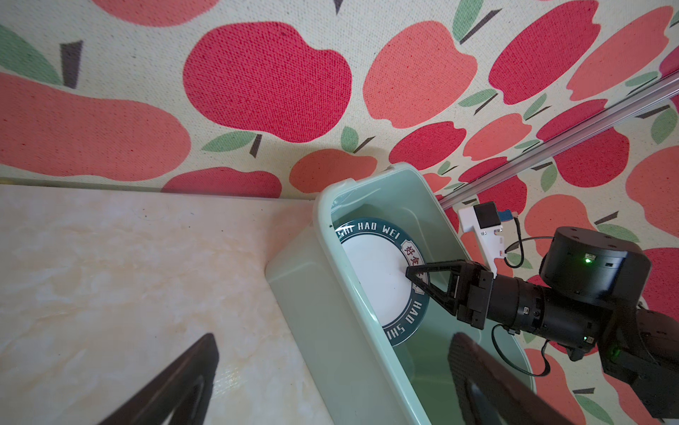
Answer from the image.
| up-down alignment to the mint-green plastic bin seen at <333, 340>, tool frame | Down by 16.4 cm. |
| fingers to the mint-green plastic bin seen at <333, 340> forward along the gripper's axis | 12.1 cm. |
